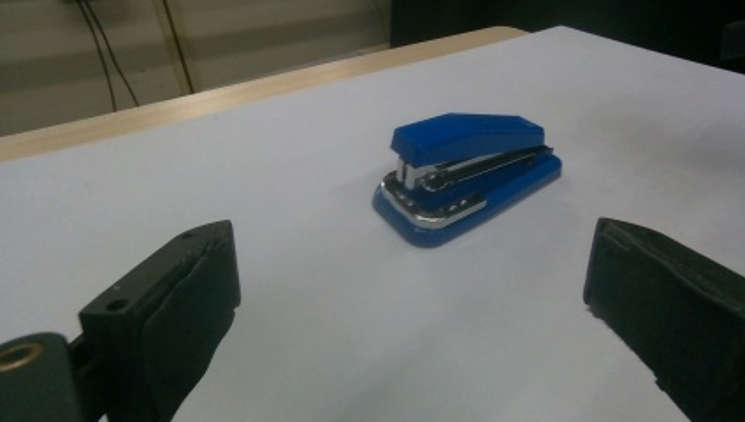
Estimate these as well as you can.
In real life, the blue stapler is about 118 mm long.
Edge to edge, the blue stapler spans 69 mm.
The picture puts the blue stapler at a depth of 233 mm.
